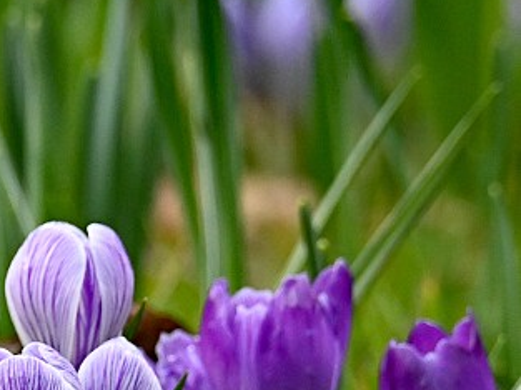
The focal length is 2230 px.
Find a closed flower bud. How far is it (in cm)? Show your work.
Pixel: (70, 289)
Opposite edges: (59, 350), (90, 225)
Size in the image = √((90 − 59)² + (350 − 225)²) = 129 px
True size ≈ 2.9 cm
Distance from the camera = focal length × true size / size in the image = 2230 × 2.9 / 129 = 50.1 cm
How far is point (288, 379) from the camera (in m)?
0.507
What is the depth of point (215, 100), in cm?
63.6
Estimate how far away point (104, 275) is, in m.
0.496
